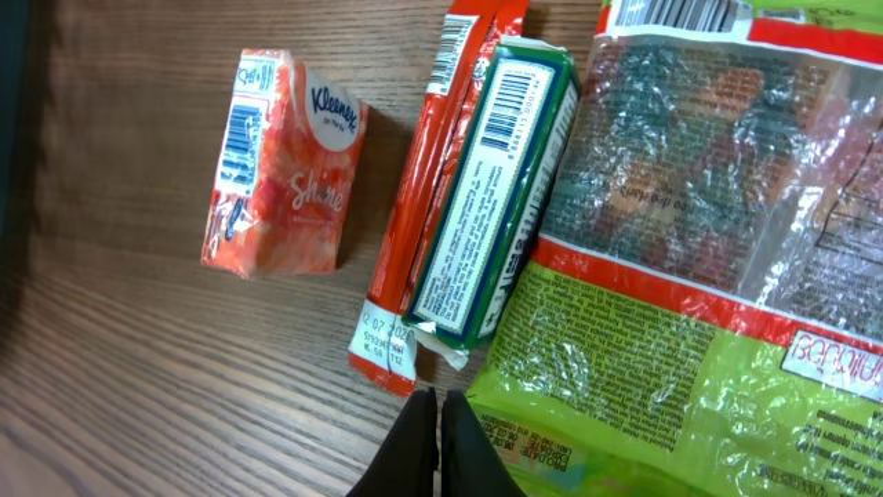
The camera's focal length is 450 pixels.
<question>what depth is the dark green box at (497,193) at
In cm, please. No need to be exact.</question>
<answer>13 cm.</answer>
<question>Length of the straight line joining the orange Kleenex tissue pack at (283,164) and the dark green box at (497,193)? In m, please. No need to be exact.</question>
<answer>0.07 m.</answer>
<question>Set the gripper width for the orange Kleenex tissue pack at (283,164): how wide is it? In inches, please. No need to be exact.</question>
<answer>2 in.</answer>
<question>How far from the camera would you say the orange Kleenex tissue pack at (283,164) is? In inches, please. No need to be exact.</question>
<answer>6 in.</answer>
